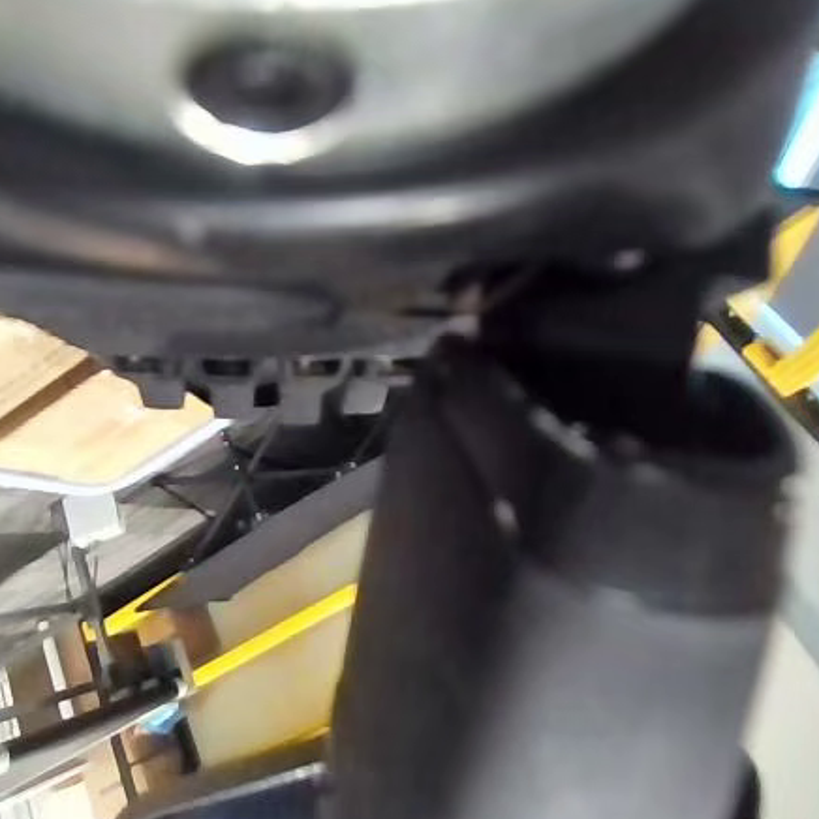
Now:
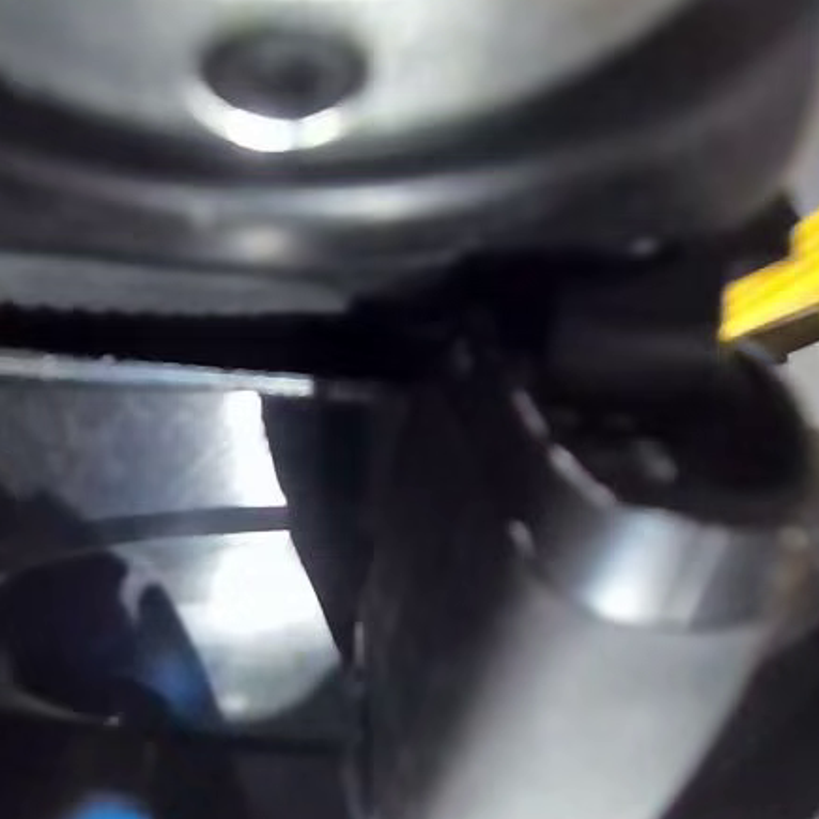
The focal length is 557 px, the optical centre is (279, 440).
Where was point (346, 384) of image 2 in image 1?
moved
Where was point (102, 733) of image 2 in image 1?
out of view
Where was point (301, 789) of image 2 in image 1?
out of view
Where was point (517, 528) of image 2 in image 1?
on the gripper
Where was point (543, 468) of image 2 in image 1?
on the gripper
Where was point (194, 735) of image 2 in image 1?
out of view
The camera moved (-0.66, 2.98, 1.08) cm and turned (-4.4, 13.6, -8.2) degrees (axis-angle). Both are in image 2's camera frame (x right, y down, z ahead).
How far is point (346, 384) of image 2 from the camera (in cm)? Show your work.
Match in image 1: it moved, so can't triangulate
Estimated depth ≈ 6.4 cm
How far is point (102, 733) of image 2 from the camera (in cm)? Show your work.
Match in image 1: out of view, so can't triangulate
Estimated depth ≈ 10.1 cm
